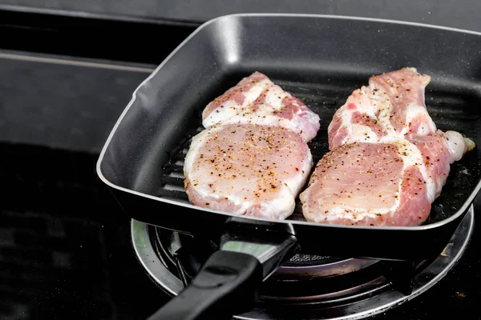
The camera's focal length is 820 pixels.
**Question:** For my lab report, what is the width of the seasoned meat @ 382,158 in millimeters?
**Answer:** Roughly 104 mm.

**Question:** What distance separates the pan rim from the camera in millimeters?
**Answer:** I'd say 543 mm.

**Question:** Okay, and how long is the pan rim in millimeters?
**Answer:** around 253 mm

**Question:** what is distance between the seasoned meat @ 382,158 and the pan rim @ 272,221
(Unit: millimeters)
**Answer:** 155 mm

